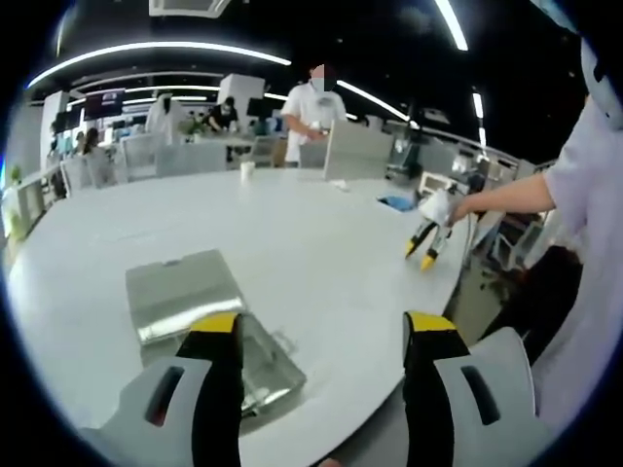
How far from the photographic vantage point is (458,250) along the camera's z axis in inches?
24.37

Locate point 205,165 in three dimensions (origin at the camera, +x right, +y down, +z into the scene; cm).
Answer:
(-64.5, -33.6, 101.7)

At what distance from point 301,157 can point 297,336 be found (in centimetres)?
137.7

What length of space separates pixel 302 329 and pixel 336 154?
40.09 inches

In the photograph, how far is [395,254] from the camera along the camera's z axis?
530mm

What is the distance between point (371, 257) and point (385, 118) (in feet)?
16.989

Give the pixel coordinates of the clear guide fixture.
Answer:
[263, 365]

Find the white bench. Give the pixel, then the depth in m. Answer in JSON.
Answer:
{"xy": [311, 243], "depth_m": 0.515}

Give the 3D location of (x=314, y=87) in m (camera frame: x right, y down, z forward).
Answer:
(-0.037, -1.091, 1.379)

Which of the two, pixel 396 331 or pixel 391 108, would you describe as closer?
pixel 396 331

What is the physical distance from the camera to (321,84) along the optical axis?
1349 mm

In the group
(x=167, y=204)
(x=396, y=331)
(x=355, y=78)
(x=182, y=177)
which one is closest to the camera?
(x=396, y=331)

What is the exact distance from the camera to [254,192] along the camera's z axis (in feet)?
2.639

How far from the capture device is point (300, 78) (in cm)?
424.5

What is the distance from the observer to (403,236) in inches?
25.22

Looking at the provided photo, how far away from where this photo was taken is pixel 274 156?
308.3cm

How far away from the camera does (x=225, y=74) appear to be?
402.6 centimetres

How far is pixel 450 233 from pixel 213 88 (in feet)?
22.493
